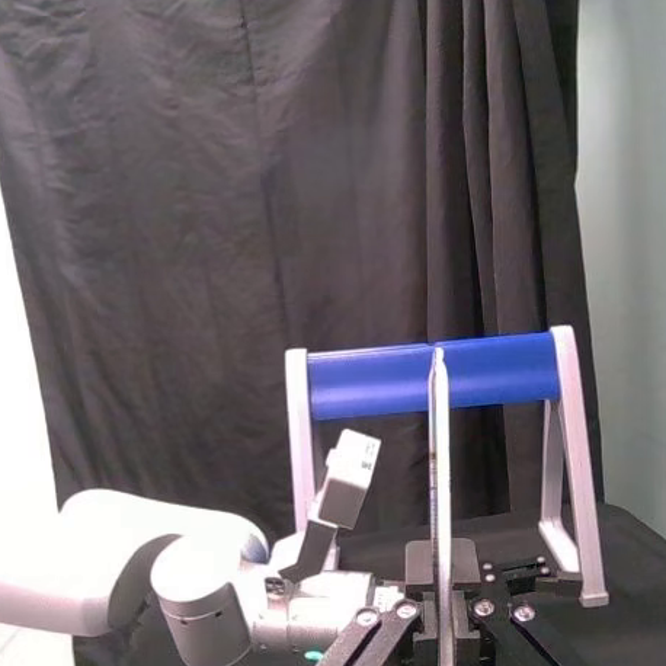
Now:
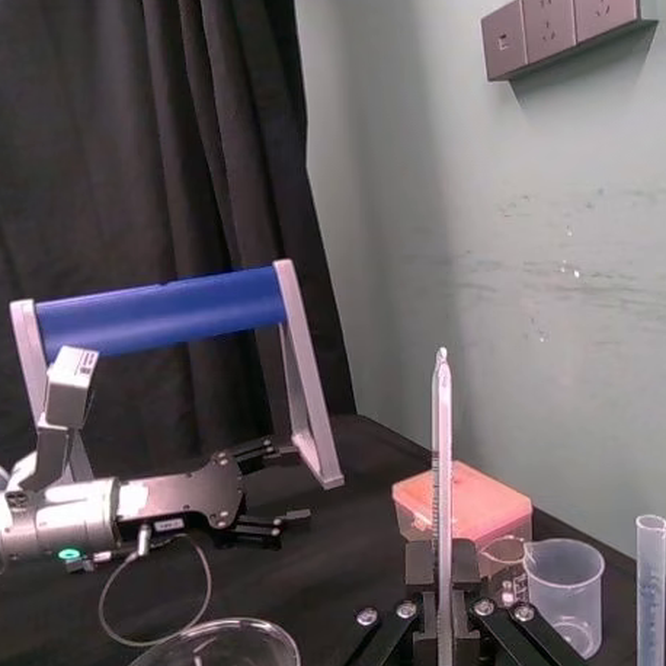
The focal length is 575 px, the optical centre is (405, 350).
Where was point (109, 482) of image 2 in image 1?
[365, 578]
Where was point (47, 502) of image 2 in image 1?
[301, 593]
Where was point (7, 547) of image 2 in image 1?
[259, 635]
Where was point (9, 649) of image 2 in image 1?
out of view
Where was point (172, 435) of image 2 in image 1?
[401, 482]
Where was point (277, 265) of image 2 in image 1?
[554, 331]
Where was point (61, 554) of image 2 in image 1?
[307, 655]
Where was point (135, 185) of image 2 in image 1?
[398, 230]
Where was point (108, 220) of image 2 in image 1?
[369, 263]
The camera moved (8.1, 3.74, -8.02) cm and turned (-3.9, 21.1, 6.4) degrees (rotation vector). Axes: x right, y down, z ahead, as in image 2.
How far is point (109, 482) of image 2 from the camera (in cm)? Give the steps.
In image 1: (365, 578)
Lens distortion: small
Without the rotation = (365, 578) rotated by (3.9, -21.1, -6.4) degrees = (167, 567)
Parallax in y = 567 - 482 = 85 px
Pixels from centre = 567 - 350 = 217 px
Depth = (focal length * move down - pixels from centre * move ahead) / parallax = (575 * 3.74 - 217 * (-8.02)) / 85 = (2150.5 - (-1740.34)) / 85 = 3890.84 / 85 = 45.8 cm
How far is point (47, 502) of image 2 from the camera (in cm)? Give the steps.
In image 1: (301, 593)
Lens distortion: small
Without the rotation = (301, 593) rotated by (3.9, -21.1, -6.4) degrees = (93, 601)
Parallax in y = 601 - 502 = 99 px
Pixels from centre = 601 - 350 = 251 px
Depth = (focal length * move down - pixels from centre * move ahead) / parallax = (575 * 3.74 - 251 * (-8.02)) / 99 = (2150.5 - (-2013.02)) / 99 = 4163.52 / 99 = 42.1 cm
